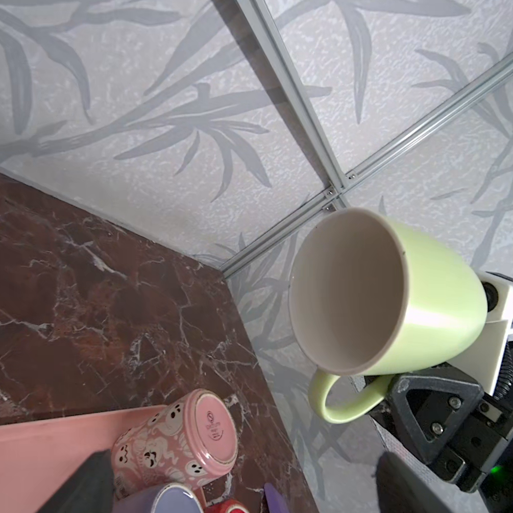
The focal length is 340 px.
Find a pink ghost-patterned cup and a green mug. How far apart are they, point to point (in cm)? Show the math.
Pink ghost-patterned cup: pixel (183, 447), depth ≈ 33.7 cm
Green mug: pixel (411, 288), depth ≈ 15.0 cm
Difference across the image ≈ 20.4 cm
Depth difference = 33.7 − 15.0 = 18.7 cm
Straight-line distance = √(difference across the image² + depth difference²) = √(20.4² + 18.7²) = 27.7 cm
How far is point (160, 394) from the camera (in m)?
0.504
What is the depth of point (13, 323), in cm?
36.9
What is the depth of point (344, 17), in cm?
53.3
